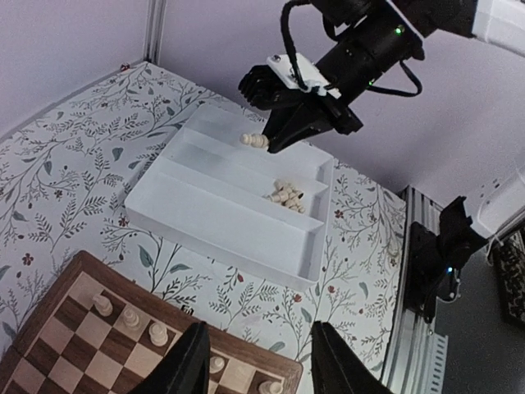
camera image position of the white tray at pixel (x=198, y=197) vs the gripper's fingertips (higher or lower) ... higher
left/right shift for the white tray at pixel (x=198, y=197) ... 0.092m left
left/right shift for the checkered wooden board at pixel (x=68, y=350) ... 0.191m left
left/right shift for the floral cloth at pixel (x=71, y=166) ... 0.292m left
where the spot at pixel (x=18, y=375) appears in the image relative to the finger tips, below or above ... below
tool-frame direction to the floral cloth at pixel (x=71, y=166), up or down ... down
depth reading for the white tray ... 0.402m
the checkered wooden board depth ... 0.202m
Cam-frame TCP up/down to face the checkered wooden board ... down
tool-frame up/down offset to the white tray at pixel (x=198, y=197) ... 0.091m down
